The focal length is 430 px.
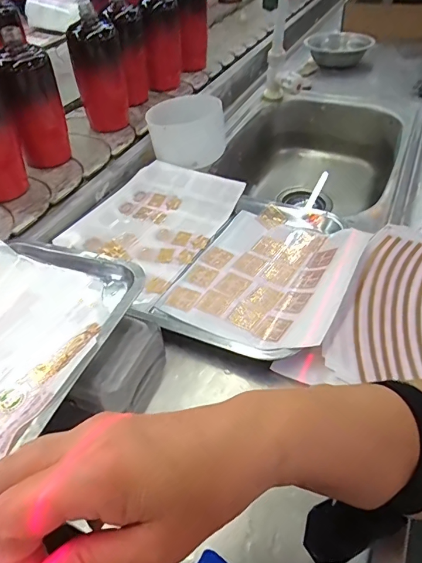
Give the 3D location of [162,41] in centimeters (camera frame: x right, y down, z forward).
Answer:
(-9.6, -47.5, 84.8)

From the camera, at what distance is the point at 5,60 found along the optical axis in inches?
23.28

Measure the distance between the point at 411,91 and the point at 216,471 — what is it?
3.603 ft

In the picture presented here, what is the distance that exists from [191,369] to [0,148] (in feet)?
1.347

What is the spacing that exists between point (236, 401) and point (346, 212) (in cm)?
69.8

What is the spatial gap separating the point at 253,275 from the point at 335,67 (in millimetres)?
859

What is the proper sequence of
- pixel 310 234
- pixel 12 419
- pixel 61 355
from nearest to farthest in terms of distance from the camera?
pixel 12 419
pixel 61 355
pixel 310 234

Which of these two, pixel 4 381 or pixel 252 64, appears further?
pixel 252 64

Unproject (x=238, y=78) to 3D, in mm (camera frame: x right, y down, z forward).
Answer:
(65, -486, 1029)

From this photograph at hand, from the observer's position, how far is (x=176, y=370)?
0.439 metres

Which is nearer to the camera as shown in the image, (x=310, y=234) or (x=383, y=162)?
(x=310, y=234)

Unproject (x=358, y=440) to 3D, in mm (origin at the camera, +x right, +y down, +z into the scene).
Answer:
(78, 84, 227)

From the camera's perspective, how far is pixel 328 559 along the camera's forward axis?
0.269 m

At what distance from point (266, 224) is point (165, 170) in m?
0.187

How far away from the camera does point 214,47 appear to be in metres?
1.313

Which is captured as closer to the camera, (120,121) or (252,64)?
(120,121)

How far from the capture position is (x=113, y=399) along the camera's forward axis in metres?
0.372

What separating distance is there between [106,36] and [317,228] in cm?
46.4

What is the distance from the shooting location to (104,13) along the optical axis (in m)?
0.775

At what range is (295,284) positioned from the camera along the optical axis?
1.652 feet

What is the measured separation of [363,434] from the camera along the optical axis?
229 millimetres

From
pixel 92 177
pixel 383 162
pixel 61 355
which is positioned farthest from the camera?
pixel 383 162

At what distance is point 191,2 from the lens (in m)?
0.884
